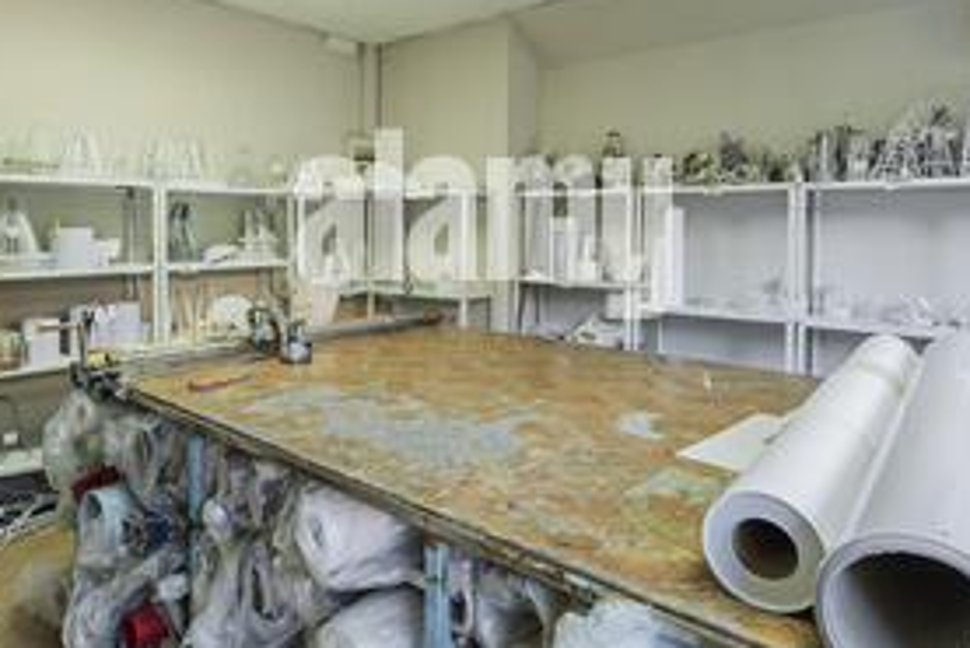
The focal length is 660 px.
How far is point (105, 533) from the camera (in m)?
1.675
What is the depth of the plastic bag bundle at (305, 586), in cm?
129.7
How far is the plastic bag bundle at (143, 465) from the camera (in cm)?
170.5
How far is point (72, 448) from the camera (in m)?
1.917
